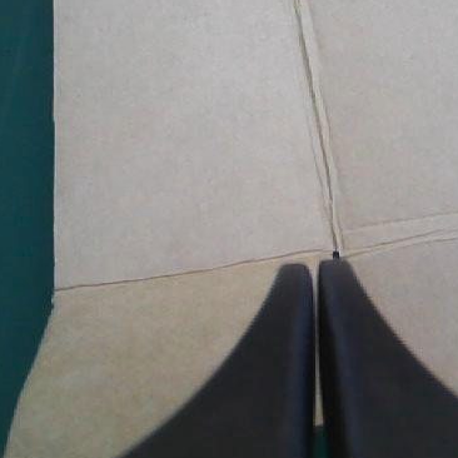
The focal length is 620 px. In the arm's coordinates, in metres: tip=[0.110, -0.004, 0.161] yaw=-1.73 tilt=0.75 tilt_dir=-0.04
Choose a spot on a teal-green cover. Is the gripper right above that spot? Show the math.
Teal-green cover: pixel (3, 273)
Going straight down, the gripper lands at: (345, 339)
Offset right in the image ≈ -0.121 m
Offset up in the image ≈ 0.028 m
Image right, in the arm's axes = (cos(yaw), sin(yaw)) = (cos(-1.73), sin(-1.73)) = (-0.159, -0.987)
Image up, in the arm's axes = (-sin(yaw), cos(yaw)) = (0.987, -0.159)
Move = offset right · image right + offset up · image up = -0.121 · (-0.159, -0.987) + 0.028 · (0.987, -0.159) = (0.047, 0.115) m
New position = tip + move = (0.110, -0.004) + (0.047, 0.115) = (0.157, 0.111) m
Distance to move = √(0.047² + 0.115²) = 0.124 m
Lined up (within 0.02 m)? 0.124 ≥ 0.02, so no
